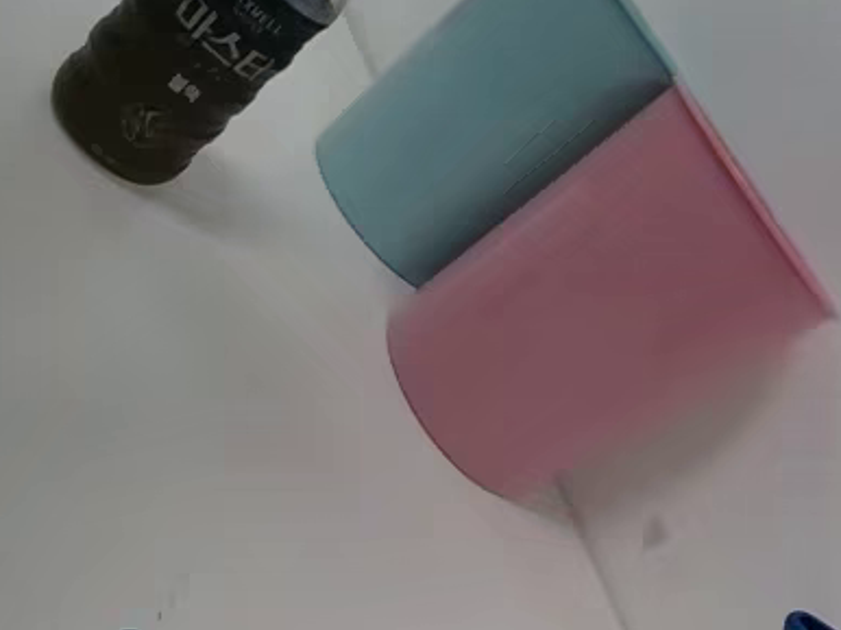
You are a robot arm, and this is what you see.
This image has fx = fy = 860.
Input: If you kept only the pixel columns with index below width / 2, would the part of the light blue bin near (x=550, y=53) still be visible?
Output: no
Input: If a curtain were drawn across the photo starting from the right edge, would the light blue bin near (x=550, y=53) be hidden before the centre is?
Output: yes
